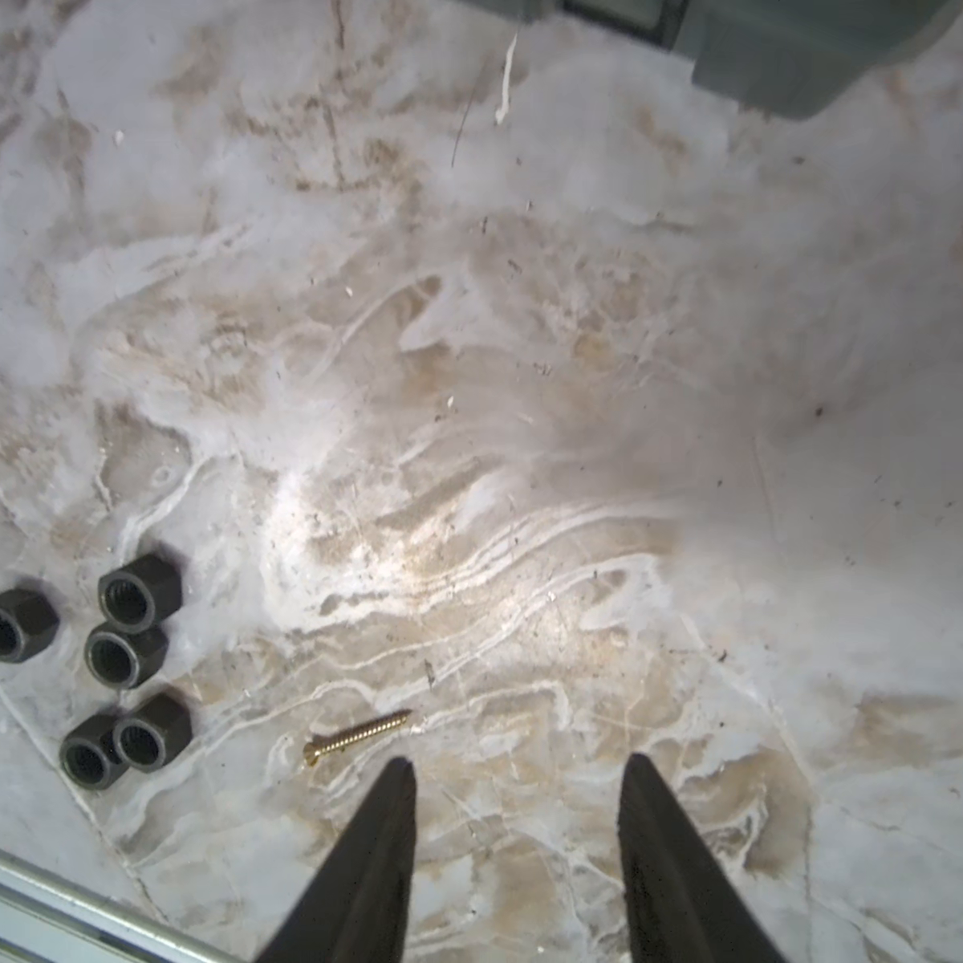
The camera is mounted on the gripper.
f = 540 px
Of the brass screw at (324, 744) or the separate nut at (14, 616), which one would someone be wrong to call the one on the left in this photo? Answer in JSON.
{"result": "the brass screw"}
Should I tell a person facing the camera to turn to their right from the brass screw at (324, 744) to find the separate nut at (14, 616)? Answer in JSON.
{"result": "yes"}
